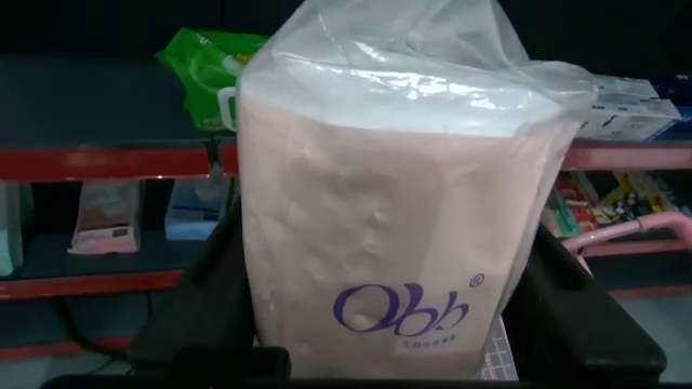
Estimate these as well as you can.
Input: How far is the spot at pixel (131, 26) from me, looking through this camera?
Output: about 20.1 inches
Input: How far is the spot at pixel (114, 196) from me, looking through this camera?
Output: about 29.8 inches
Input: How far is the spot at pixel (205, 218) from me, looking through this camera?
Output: about 30.0 inches
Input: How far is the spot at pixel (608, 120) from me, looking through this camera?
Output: about 18.8 inches
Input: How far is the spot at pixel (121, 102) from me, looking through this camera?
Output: about 17.1 inches
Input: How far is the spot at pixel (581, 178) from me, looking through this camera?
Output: about 38.2 inches
